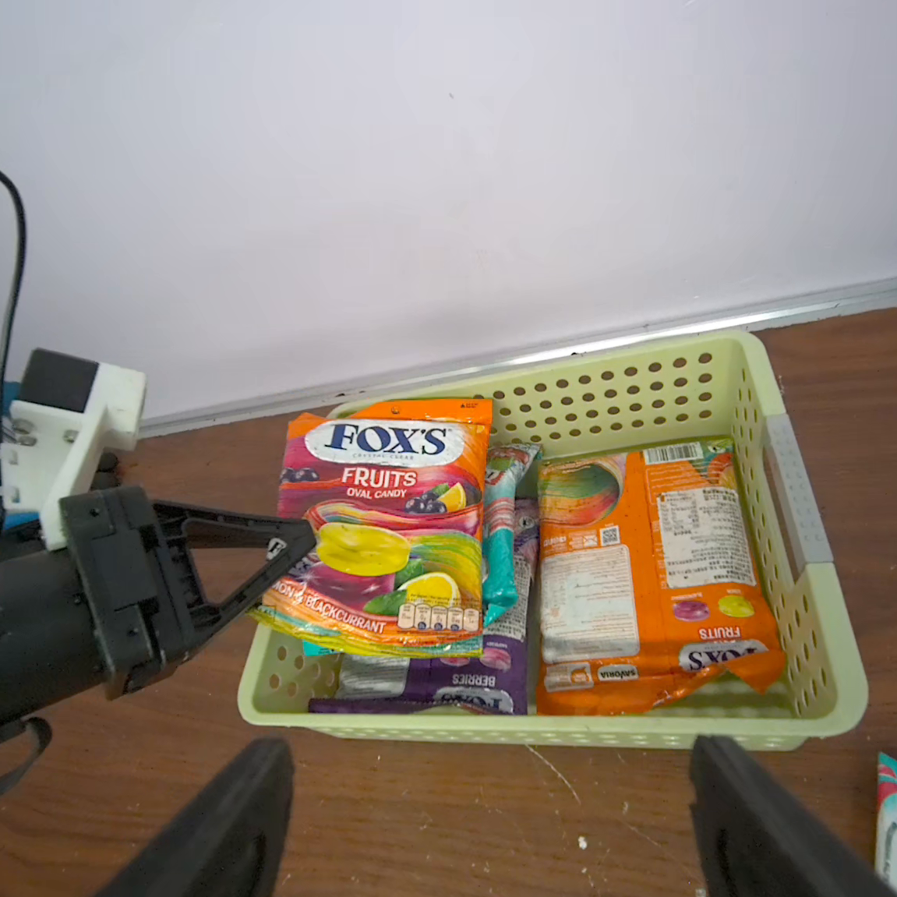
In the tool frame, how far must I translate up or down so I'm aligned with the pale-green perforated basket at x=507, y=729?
0.126 metres down
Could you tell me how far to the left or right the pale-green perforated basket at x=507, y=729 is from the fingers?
0.022 metres right
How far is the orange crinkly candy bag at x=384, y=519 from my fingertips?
About 0.222 metres
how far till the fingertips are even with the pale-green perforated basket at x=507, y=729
About 0.109 metres
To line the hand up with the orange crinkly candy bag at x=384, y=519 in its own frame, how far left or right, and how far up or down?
0.046 metres left; 0.076 metres down
